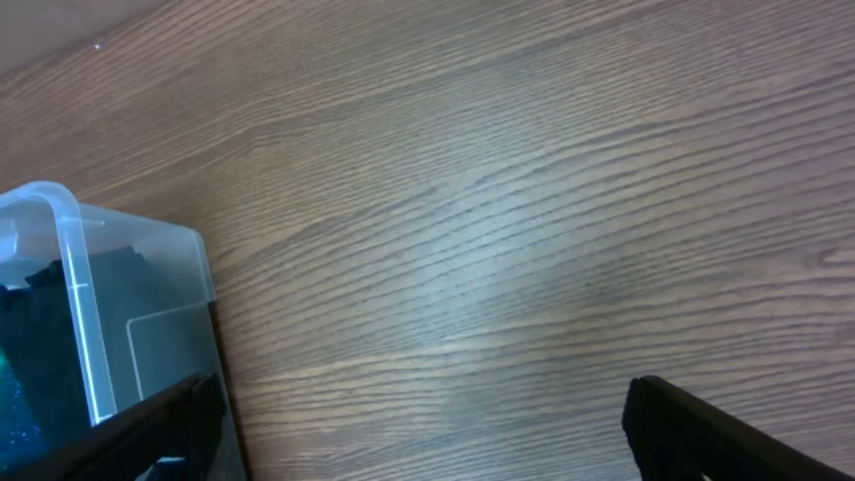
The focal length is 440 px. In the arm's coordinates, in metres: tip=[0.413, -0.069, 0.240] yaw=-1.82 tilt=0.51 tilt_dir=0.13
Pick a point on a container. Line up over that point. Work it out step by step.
Container: at (108, 295)
Where the gripper would land: (490, 297)
Offset right in the image: about -0.240 m
Offset up in the image: about 0.004 m
Image right, in the arm's axes = (cos(yaw), sin(yaw)) = (cos(-1.82), sin(-1.82)) = (-0.247, -0.969)
Image up, in the arm's axes = (-sin(yaw), cos(yaw)) = (0.969, -0.247)
Move = offset right * image right + offset up * image up = -0.240 * (-0.247, -0.969) + 0.004 * (0.969, -0.247) = (0.063, 0.232) m
Goal = tip + move = (0.413, -0.069) + (0.063, 0.232) = (0.476, 0.163) m
Length of the move = sqrt(0.063^2 + 0.232^2) = 0.240 m
Lined up before the move (within 0.02 m)? 0.240 >= 0.02, so no
